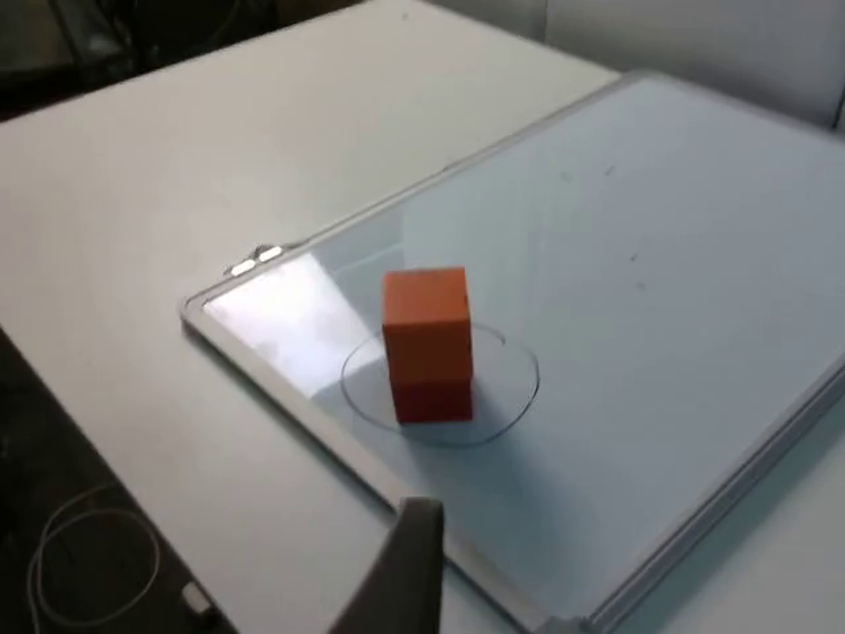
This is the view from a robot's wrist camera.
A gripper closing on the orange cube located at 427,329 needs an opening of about 0.05m.
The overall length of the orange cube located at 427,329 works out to 0.10m.
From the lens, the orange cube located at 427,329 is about 0.45m away.
